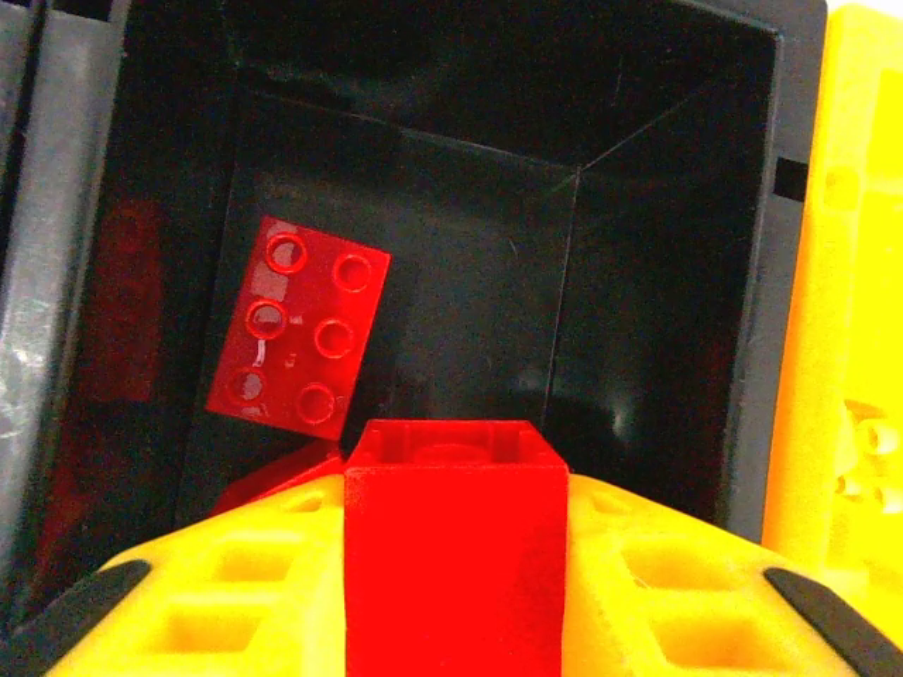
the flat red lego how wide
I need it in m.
0.031 metres.
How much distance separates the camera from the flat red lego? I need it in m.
0.131 metres.
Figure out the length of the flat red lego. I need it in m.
0.047 metres.
